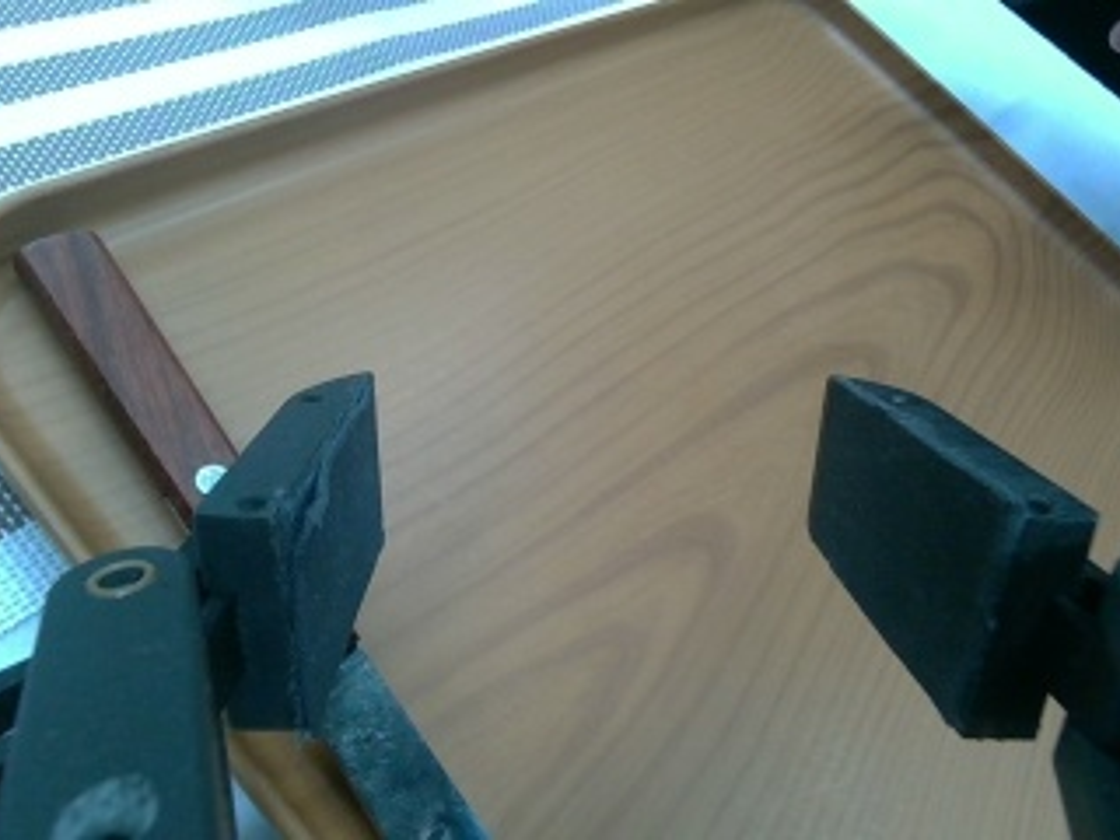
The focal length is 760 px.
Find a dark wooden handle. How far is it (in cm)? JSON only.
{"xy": [71, 271], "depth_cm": 14.4}
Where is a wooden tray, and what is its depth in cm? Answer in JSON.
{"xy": [666, 215], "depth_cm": 23.5}
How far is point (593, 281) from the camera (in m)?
0.209
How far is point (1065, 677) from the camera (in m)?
0.069
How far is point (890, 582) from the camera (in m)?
0.088
